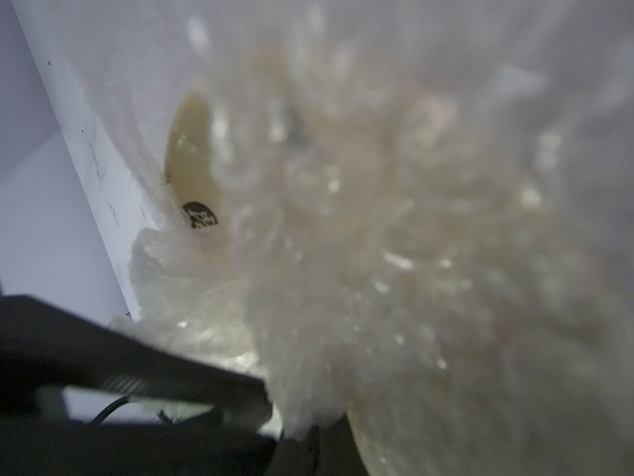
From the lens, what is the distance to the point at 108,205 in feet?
1.030

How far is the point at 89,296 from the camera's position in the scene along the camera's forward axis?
1.576ft

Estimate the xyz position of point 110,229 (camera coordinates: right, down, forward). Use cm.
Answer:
(-28.4, -1.2, 36.2)

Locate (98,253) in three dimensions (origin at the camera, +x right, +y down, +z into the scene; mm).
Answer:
(-401, 27, 483)

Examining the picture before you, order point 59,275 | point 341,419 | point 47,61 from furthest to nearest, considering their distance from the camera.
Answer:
1. point 59,275
2. point 47,61
3. point 341,419

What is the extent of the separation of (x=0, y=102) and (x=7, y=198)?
12.7 cm

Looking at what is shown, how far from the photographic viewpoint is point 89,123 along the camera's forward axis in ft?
0.815

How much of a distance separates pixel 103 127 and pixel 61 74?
0.345 ft

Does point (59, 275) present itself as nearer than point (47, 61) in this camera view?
No

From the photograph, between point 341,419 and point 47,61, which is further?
point 47,61

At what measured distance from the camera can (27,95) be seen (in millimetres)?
386

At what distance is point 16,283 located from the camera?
1.346 ft

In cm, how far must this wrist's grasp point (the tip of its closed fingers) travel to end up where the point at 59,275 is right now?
55.8

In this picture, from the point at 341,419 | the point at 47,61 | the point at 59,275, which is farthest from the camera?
the point at 59,275

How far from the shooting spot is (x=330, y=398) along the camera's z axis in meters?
0.079

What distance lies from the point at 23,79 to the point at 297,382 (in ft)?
1.890

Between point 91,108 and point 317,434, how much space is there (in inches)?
11.60

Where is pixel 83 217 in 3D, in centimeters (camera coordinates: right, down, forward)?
(-40.7, -3.4, 45.7)

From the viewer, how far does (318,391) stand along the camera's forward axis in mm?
88

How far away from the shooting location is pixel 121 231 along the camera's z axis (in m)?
0.319

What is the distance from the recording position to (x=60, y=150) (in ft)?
1.389

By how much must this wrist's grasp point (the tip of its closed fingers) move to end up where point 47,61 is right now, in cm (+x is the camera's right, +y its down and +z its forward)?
(-29.5, -23.1, 19.0)

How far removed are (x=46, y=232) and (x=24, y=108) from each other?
17.6 cm

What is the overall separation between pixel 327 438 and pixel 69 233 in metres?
0.575

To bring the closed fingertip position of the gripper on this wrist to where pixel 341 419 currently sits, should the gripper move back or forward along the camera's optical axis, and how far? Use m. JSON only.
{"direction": "back", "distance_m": 0.024}
